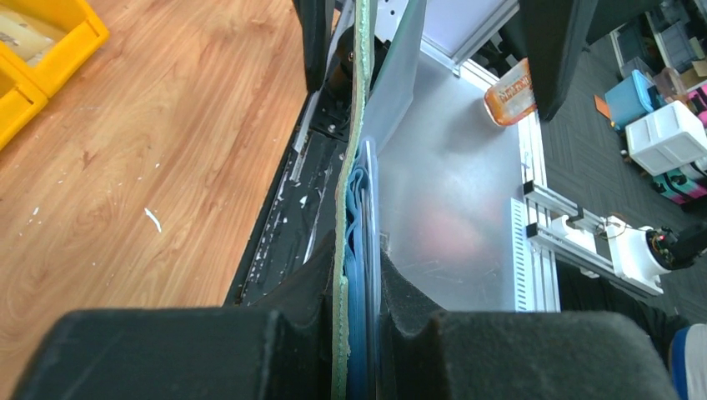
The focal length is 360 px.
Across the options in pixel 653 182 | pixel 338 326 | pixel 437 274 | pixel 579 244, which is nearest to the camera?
pixel 338 326

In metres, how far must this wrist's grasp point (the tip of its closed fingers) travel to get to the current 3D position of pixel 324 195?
0.399

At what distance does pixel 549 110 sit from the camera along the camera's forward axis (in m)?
0.121

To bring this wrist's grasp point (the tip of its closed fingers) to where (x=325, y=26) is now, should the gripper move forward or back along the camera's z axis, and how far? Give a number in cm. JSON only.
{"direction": "back", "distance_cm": 3.4}

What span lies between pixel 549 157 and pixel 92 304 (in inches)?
110.83

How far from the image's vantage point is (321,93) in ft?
2.005

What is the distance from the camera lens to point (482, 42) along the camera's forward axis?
0.815 metres

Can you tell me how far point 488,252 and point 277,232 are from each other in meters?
0.402

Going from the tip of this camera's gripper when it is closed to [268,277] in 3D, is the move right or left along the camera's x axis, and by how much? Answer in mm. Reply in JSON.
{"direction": "left", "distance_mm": 116}

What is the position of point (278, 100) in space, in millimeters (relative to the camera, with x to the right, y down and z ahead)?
(-130, -164, 571)

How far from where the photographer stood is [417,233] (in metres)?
0.604

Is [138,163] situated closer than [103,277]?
No

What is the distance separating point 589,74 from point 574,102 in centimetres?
74.6

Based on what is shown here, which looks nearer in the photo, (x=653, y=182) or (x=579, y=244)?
(x=579, y=244)

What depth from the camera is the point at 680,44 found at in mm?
3650

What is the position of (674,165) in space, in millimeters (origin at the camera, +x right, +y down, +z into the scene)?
(2776, -337, 3134)

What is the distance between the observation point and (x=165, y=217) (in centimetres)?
42.5

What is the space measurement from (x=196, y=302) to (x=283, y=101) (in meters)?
0.331

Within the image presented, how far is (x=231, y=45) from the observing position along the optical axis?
569 millimetres

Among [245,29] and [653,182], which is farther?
[653,182]

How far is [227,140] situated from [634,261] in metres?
0.896

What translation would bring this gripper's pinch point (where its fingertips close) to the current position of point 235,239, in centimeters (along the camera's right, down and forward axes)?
(-15.7, 2.7, 30.6)

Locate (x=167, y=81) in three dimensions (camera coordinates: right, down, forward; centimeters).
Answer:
(-26.5, -16.9, 49.4)

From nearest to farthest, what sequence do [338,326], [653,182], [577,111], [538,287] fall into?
[338,326], [538,287], [577,111], [653,182]

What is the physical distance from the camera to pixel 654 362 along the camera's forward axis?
0.031 metres

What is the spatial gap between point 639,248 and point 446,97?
55.3 centimetres

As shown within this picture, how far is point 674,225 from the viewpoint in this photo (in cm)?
323.3
